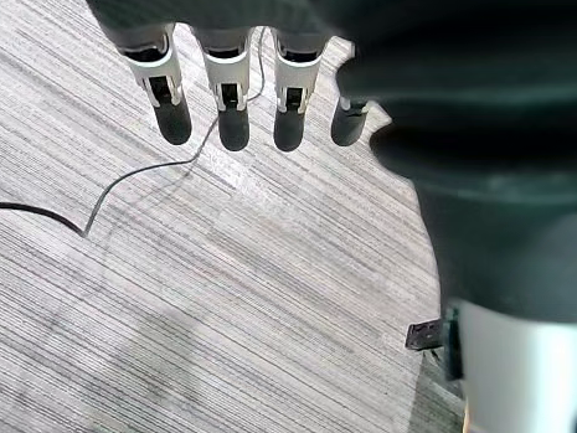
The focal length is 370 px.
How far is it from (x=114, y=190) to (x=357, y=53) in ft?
2.156

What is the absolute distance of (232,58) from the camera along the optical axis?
0.140 m

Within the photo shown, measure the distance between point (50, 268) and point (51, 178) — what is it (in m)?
0.154

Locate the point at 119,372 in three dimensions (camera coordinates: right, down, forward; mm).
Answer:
(-245, 226, 542)

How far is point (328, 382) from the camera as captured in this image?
2.206 ft

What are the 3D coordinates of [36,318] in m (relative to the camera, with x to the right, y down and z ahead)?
(-0.357, 0.144, 0.522)

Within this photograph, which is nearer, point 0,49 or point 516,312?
point 516,312

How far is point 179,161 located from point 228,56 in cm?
61.0

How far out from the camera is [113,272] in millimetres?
589

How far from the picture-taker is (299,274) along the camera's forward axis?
73.2 centimetres

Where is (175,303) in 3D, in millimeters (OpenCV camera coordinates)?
(-185, 142, 612)

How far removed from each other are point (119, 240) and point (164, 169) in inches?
6.29

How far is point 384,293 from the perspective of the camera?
80.3 cm

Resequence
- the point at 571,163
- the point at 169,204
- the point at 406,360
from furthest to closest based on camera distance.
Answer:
1. the point at 406,360
2. the point at 169,204
3. the point at 571,163

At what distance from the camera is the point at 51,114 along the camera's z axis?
0.642 metres

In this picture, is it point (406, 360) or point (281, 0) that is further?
point (406, 360)

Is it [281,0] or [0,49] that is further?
[0,49]

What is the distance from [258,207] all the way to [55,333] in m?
0.400

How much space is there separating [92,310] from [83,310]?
0.038ft

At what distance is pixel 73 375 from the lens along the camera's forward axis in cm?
51.6

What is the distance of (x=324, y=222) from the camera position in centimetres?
81.1

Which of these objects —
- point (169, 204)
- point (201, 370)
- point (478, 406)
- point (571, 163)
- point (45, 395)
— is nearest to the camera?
point (571, 163)

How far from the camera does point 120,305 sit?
57.5 centimetres
